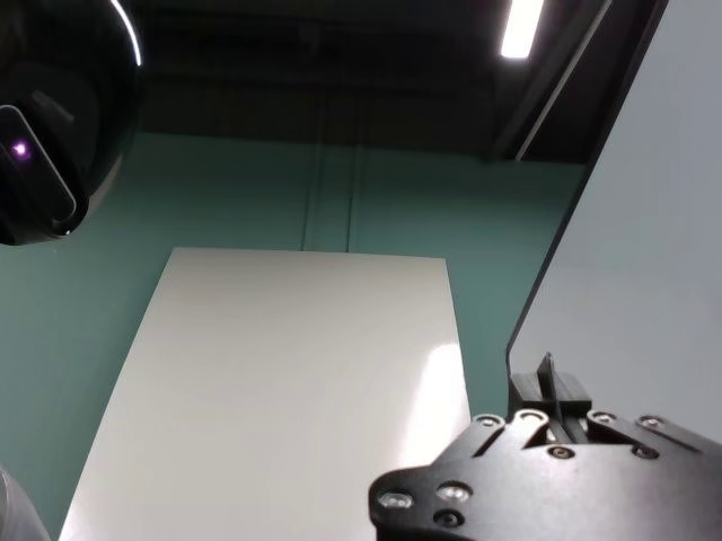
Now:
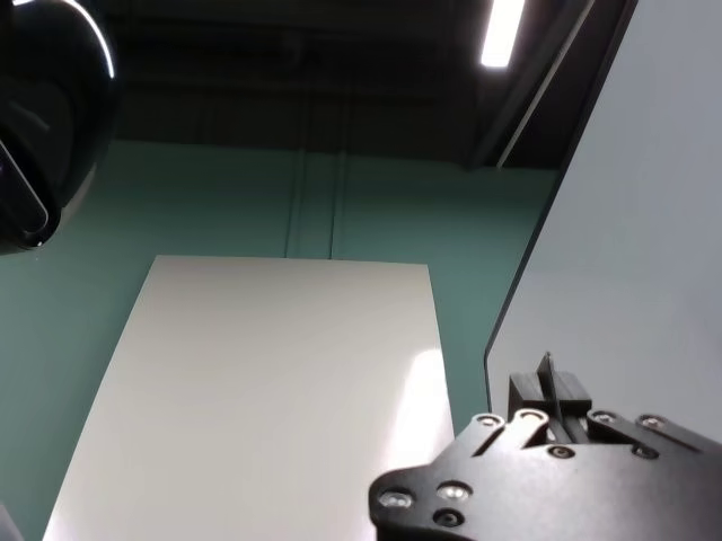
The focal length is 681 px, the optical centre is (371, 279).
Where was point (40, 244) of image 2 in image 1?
[67, 232]
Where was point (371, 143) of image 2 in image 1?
[388, 136]
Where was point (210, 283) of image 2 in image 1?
[227, 276]
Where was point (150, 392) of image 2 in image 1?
[168, 384]
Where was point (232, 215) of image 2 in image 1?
[249, 208]
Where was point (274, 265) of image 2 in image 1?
[291, 258]
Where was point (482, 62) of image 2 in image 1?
[501, 54]
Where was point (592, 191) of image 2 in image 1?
[623, 183]
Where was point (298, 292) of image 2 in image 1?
[315, 285]
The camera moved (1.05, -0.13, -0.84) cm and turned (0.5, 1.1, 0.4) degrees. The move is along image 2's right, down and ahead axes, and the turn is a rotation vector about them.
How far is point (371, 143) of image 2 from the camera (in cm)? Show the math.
Same point in image 1: (388, 136)
Lens distortion: small
With the camera's turn undone = (388, 136) rotated by (-0.5, -1.1, -0.4) degrees = (374, 142)
Shift in x = 374 - 371 = 3 px, too small to triangulate
Depth by eye ≈ 235.8 cm
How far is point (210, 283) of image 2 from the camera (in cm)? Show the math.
Same point in image 1: (227, 276)
Lens distortion: small
With the camera's turn undone = (227, 276) rotated by (-0.5, -1.1, -0.4) degrees = (213, 283)
Shift in x = 213 - 210 = 3 px, too small to triangulate
Depth by eye ≈ 186.8 cm
